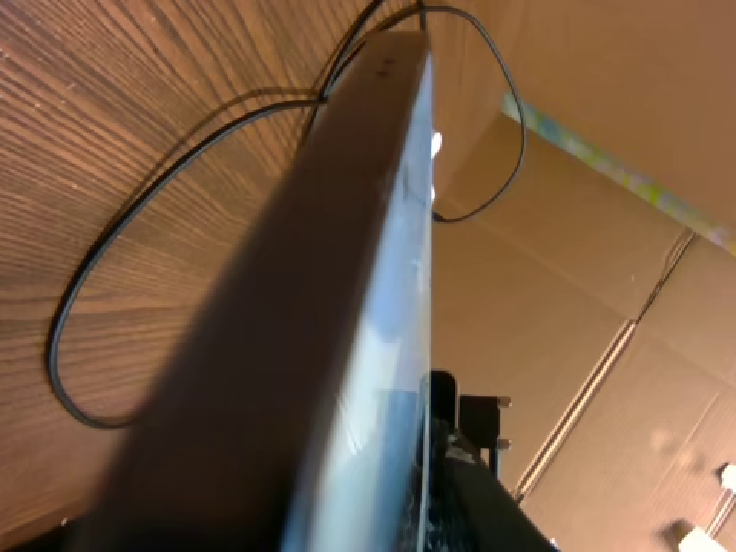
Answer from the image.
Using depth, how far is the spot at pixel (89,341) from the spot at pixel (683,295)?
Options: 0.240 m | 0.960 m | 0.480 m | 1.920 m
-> 0.960 m
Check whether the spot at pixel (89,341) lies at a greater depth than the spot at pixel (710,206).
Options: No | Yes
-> No
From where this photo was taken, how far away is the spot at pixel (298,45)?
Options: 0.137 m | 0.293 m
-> 0.293 m
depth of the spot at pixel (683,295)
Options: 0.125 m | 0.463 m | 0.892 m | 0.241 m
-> 0.892 m
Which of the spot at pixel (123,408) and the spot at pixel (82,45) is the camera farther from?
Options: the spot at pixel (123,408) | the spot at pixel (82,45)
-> the spot at pixel (123,408)
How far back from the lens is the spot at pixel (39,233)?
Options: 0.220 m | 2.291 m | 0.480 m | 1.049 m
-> 0.220 m
